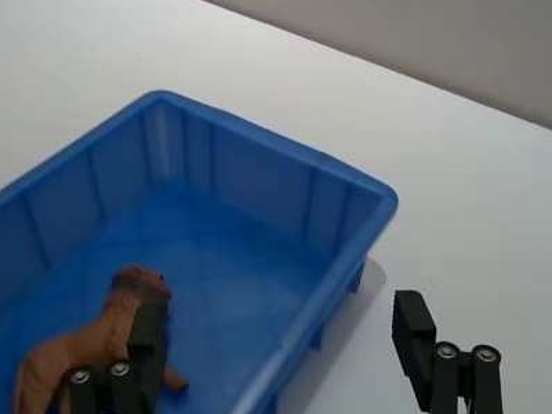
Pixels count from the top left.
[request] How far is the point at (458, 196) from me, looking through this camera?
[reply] 41 centimetres
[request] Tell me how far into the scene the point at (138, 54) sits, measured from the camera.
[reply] 53 centimetres
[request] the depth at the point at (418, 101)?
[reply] 49 centimetres
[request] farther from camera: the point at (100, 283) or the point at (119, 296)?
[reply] the point at (100, 283)
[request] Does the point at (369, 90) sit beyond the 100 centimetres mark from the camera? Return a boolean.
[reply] false
